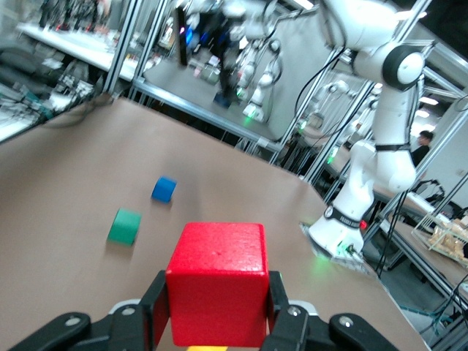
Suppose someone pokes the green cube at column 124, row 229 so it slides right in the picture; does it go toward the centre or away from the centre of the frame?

toward the centre

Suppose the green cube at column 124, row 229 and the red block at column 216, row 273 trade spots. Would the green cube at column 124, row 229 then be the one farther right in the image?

yes

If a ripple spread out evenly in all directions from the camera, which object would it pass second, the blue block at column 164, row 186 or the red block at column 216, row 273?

the blue block

